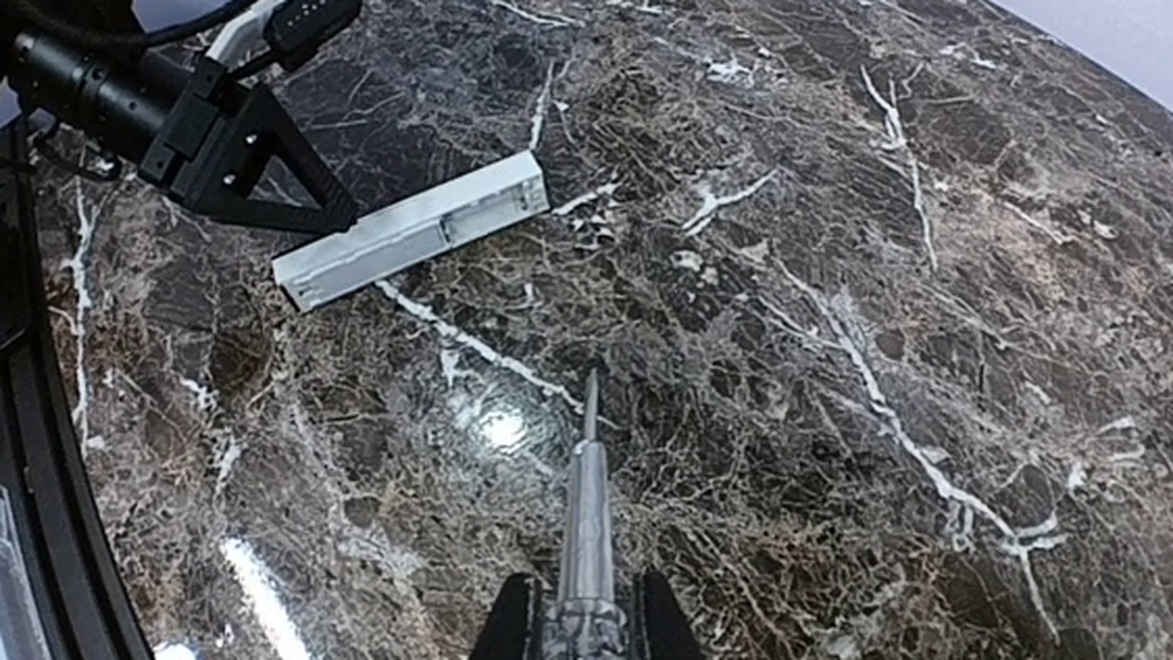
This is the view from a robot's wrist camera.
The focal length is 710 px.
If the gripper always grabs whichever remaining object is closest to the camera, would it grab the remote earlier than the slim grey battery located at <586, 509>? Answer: No.
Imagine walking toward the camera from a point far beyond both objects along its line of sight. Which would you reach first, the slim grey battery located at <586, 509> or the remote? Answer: The remote.
